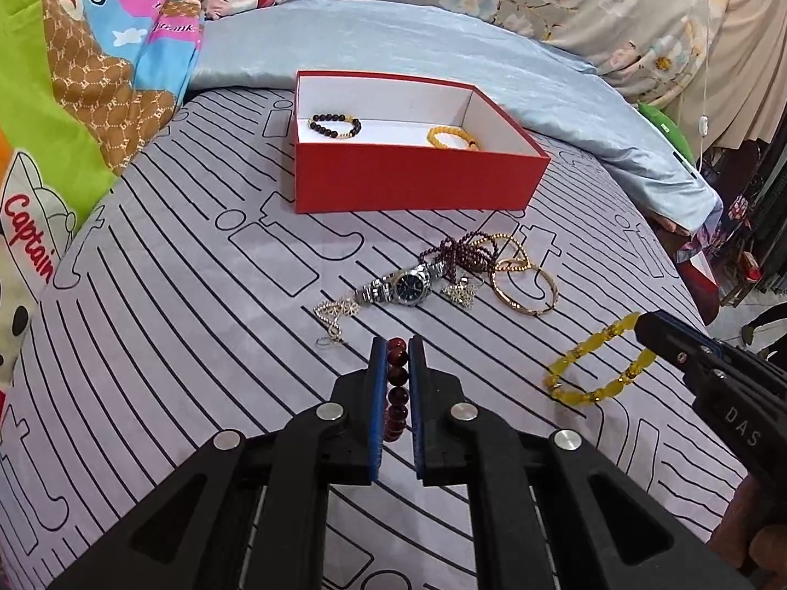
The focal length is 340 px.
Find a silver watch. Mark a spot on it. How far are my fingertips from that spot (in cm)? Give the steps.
Where the fingertips would meet: pixel (395, 346), depth: about 13.1 cm
Silver watch: pixel (406, 287), depth: about 22.9 cm
Ahead = object depth - fingertip depth = 22.9 - 13.1 = 9.8 cm
Right of the fingertips: about 0.7 cm
Down from the fingertips: about -1.6 cm
Straight-line distance = sqrt(ahead^2 + right^2 + down^2) = sqrt(9.8^2 + 0.7^2 + (-1.6)^2) = 10.0 cm
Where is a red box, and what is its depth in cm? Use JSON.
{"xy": [385, 169], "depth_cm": 25.4}
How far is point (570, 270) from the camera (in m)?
0.287
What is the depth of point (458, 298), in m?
0.242
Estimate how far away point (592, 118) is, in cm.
56.6
